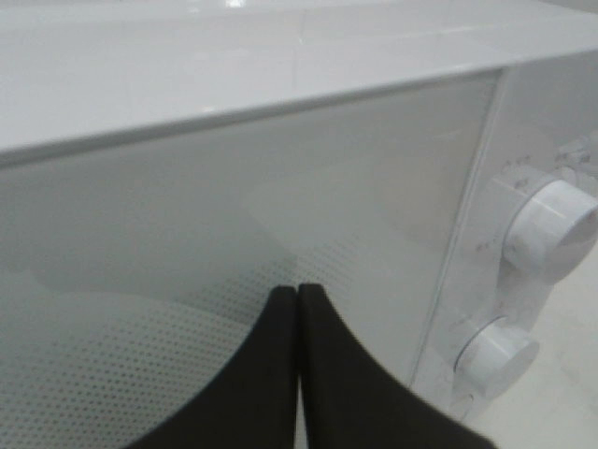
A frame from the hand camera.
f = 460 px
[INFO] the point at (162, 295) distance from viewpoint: 10.3 cm
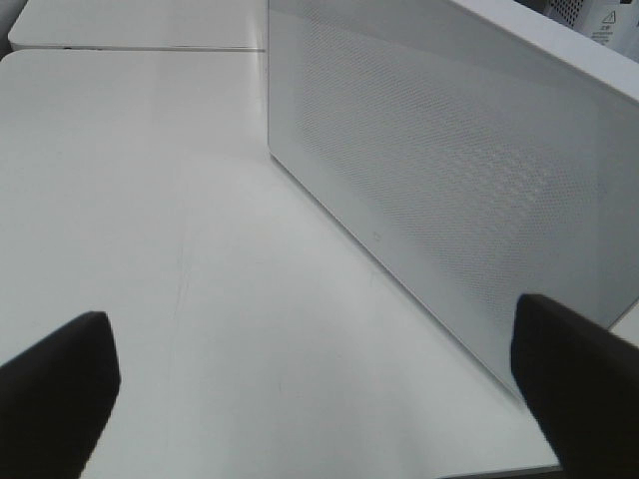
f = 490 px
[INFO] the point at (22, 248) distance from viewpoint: 45.0 cm
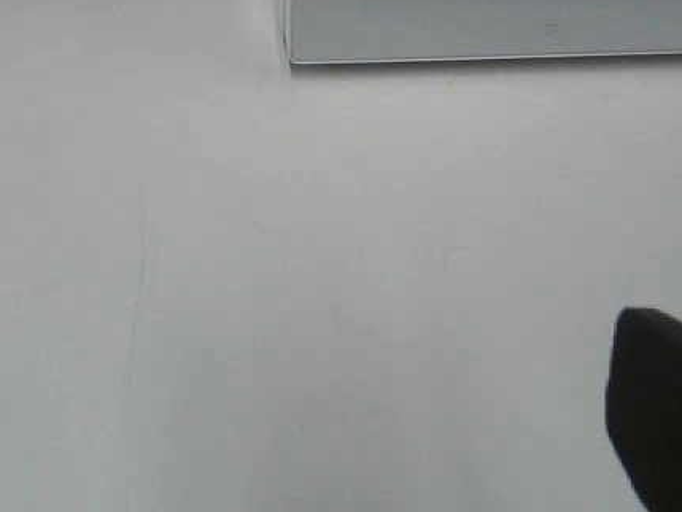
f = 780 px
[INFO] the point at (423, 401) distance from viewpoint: 40.4 cm
